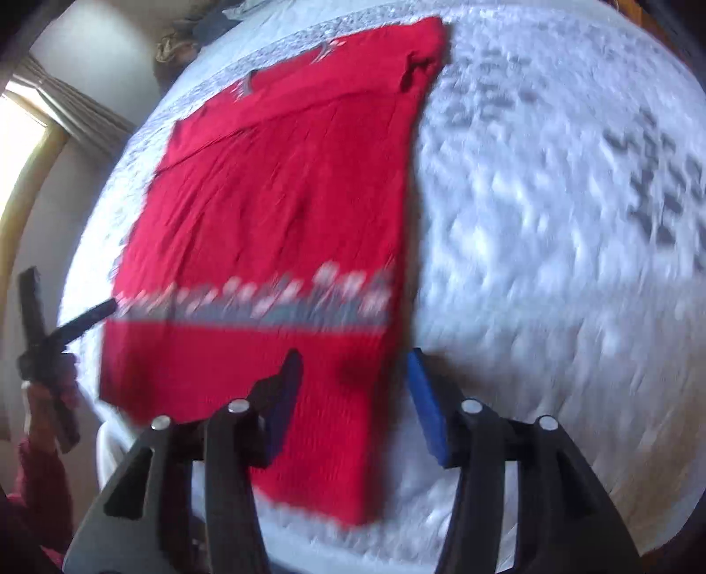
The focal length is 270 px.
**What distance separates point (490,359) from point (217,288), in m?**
Just about 0.187 meters.

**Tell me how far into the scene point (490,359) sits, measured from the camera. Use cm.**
About 11.3 centimeters from the camera.

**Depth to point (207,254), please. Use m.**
Estimated at 0.205 meters.

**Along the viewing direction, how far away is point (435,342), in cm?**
Estimated at 12.6 centimeters.

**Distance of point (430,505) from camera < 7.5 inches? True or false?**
true

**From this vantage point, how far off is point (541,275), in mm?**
I'd estimate 112 millimeters.

